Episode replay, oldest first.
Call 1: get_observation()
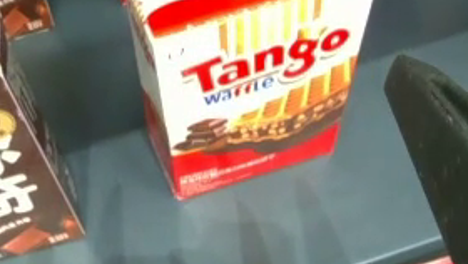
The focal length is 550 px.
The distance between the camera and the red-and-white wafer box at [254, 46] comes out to 23.5 cm.
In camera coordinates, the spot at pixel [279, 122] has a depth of 29.4 cm.
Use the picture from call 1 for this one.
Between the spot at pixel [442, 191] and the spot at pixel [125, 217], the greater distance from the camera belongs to the spot at pixel [125, 217].
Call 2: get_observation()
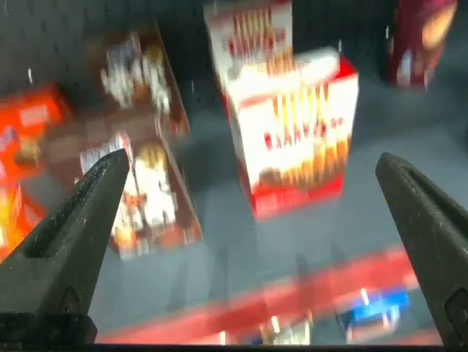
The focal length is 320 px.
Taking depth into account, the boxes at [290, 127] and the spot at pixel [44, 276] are 21.7 cm apart.
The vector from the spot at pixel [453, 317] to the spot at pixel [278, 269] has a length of 22.4 cm.
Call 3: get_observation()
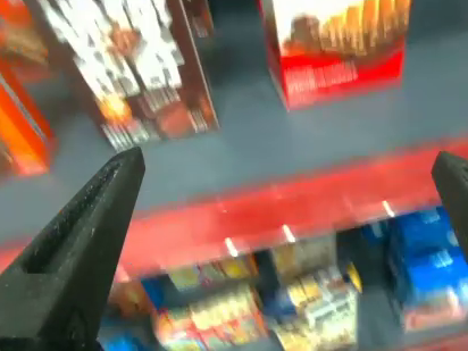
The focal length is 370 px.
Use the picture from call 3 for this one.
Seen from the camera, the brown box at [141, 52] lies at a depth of 25.3 cm.
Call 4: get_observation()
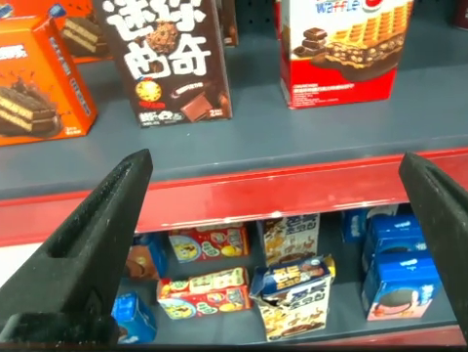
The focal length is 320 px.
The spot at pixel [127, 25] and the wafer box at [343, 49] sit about 17.6 cm from each other.
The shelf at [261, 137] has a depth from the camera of 28.4 cm.
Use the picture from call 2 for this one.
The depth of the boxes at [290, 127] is 25.9 cm.
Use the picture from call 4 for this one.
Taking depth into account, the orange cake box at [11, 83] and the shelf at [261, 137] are 21.7 cm apart.
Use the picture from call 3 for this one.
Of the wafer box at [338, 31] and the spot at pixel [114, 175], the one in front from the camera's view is the spot at pixel [114, 175].
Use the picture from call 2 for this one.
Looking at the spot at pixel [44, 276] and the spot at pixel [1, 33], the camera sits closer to the spot at pixel [44, 276].
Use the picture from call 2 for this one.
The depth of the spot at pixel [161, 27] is 40.1 cm.
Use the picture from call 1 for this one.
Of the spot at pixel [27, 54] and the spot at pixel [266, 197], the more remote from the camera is the spot at pixel [27, 54].
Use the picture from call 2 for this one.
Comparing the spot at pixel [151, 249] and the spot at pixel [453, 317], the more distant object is the spot at pixel [151, 249].
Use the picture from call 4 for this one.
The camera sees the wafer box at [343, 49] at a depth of 26.8 cm.
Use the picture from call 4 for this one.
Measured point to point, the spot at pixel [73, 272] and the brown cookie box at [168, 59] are 22.7 cm apart.
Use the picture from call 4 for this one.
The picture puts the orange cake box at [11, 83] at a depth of 28.0 cm.
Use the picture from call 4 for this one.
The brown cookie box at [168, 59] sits 26.8 cm from the camera.
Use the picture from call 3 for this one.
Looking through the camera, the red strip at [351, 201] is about 25.4 cm away.
